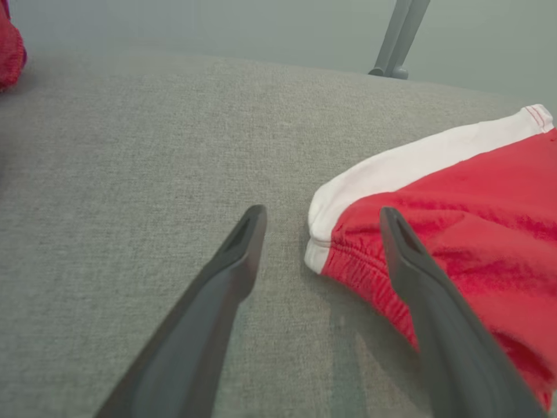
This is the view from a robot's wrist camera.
Pixel (x=527, y=159) sits 21.3 centimeters from the camera.
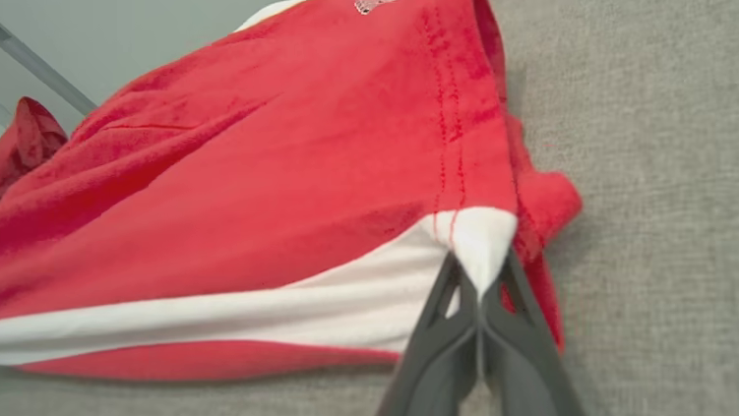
Pixel (x=215, y=345) sits 14.9 centimeters from the camera.
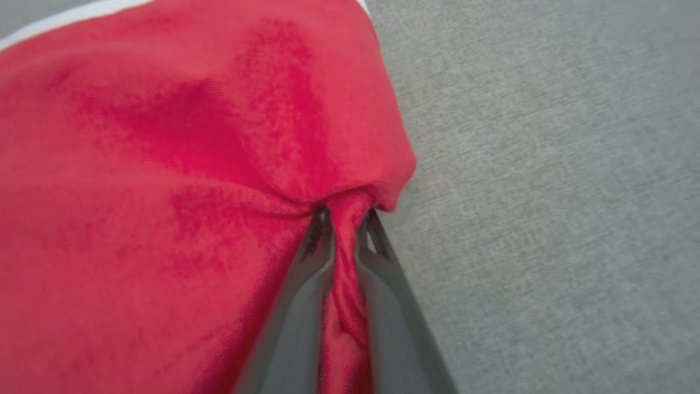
Pixel (x=550, y=263) sits 12.4 centimeters from the camera.
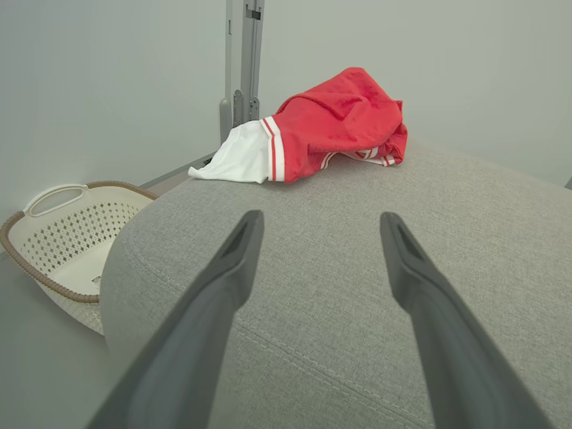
Pixel (x=410, y=248) sits 8.5 centimeters from the camera.
